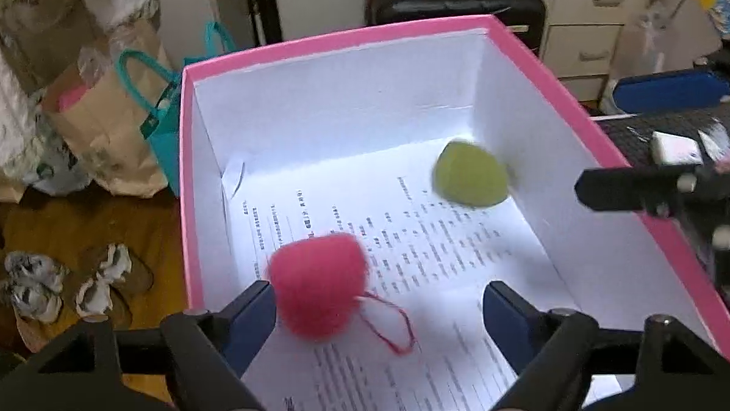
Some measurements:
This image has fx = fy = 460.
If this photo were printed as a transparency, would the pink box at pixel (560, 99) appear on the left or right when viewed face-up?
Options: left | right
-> right
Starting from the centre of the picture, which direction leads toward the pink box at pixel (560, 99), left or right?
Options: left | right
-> right
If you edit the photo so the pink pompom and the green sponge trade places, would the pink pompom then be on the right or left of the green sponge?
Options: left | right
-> right
